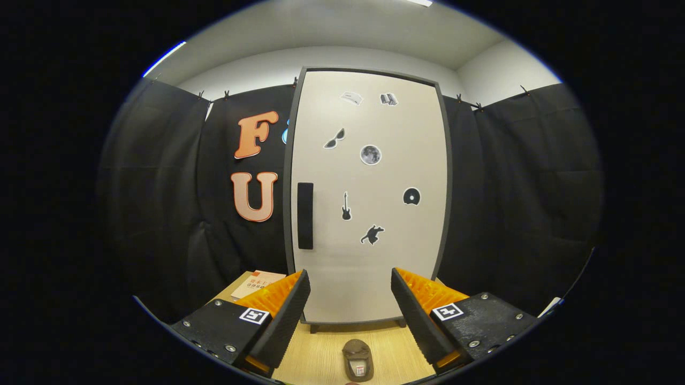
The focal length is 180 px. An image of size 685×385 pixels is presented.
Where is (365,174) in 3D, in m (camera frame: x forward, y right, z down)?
(0.341, 0.034, -0.056)

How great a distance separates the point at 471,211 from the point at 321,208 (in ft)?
3.21

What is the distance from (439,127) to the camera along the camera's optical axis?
353 millimetres

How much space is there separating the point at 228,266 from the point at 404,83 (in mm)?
1361

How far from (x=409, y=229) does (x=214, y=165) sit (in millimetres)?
1113

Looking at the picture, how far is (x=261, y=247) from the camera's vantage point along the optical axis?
88.6 centimetres

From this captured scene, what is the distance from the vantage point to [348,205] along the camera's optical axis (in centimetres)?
34.2

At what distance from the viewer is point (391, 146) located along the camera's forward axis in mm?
342

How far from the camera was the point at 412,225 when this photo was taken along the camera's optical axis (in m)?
0.36

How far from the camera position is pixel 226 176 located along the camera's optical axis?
2.781ft

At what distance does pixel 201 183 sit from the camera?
2.680 ft

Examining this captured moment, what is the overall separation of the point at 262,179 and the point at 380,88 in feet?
2.51

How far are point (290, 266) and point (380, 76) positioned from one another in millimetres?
566

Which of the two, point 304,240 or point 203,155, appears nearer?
point 304,240

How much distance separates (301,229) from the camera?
326mm

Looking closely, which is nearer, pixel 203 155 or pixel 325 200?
pixel 325 200

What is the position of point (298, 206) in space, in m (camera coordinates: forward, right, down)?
(0.322, -0.093, 0.014)

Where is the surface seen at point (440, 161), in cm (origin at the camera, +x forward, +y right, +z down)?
(35.6, 21.4, -10.0)

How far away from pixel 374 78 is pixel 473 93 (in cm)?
116.8

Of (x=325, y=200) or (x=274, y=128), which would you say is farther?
(x=274, y=128)

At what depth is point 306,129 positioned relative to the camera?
1.070ft
